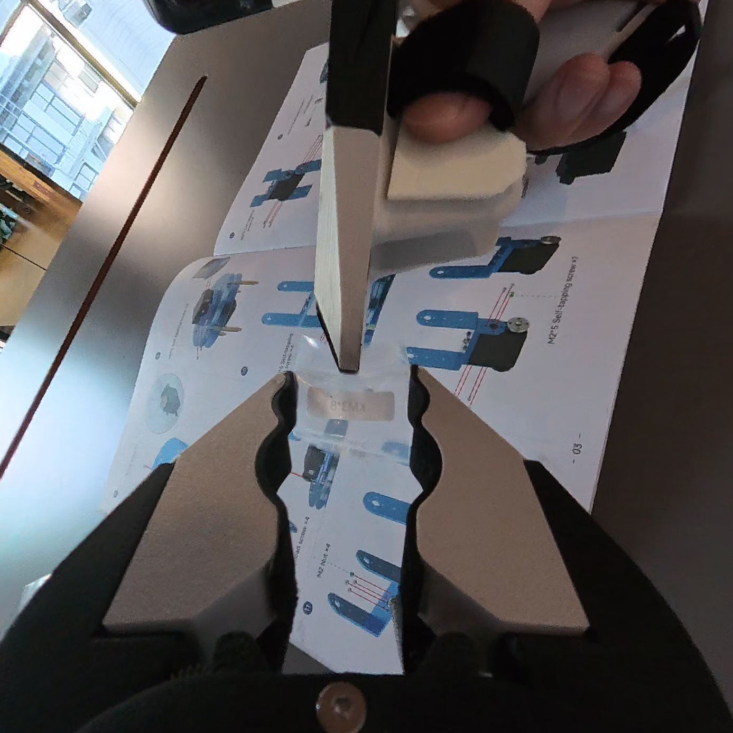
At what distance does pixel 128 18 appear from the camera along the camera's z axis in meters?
3.429

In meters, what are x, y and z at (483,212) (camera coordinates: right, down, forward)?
(0.034, -0.044, 0.132)

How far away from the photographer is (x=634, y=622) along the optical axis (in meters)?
0.060

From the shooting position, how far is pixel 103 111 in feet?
11.091

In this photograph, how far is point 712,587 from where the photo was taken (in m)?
0.117

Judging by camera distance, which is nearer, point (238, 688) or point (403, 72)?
point (238, 688)

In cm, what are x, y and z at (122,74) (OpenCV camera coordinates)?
(-184.0, -216.8, 342.2)

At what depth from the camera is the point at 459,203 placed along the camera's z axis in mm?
131

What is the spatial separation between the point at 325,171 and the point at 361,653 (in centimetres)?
16.7

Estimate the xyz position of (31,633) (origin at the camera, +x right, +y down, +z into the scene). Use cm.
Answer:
(-4.9, 3.9, 5.7)

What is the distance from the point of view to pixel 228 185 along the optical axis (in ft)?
1.237

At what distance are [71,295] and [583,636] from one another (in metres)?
0.548

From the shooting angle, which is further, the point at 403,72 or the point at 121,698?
the point at 403,72

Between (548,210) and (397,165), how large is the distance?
0.104m

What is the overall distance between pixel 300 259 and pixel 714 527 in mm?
227

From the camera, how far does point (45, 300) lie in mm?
501

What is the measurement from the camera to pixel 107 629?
0.057 metres

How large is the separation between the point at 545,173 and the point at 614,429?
0.128m

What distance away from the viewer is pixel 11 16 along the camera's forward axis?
291.1 cm

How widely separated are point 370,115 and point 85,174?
406.5 cm
